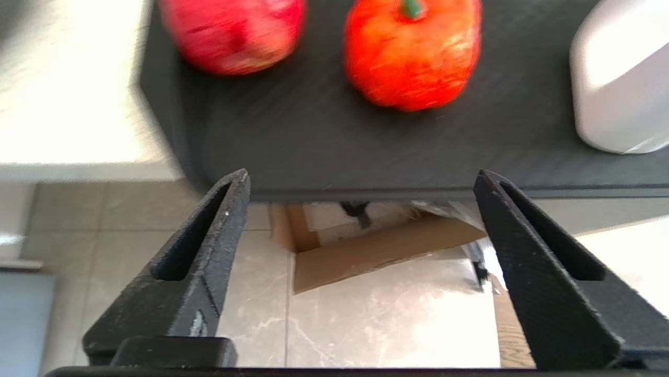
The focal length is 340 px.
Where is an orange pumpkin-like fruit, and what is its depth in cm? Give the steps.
Location: (412, 38)
Edge pixels: (345, 55), (478, 55)
Size in the image = 478 - 345 = 133 px
Real size: about 7.7 cm
Depth = focal length * real size / size in the image = 340 * 7.7 / 133 = 19.7 cm
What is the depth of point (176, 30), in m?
0.189
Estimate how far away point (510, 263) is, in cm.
9.7
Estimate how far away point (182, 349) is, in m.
0.058
